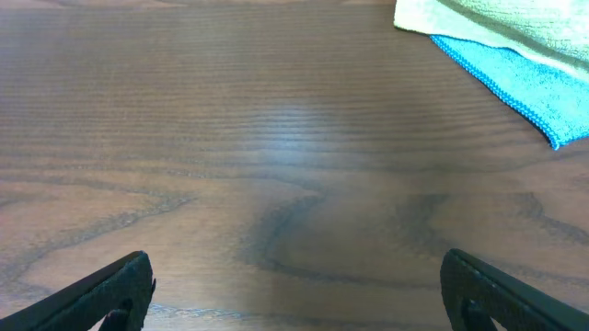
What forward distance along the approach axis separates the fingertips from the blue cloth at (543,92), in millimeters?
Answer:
145
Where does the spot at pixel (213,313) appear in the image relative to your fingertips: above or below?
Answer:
below
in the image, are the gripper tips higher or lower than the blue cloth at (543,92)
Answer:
lower
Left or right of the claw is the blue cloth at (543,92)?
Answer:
right
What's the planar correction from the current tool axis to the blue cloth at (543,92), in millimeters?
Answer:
right 180; up 30
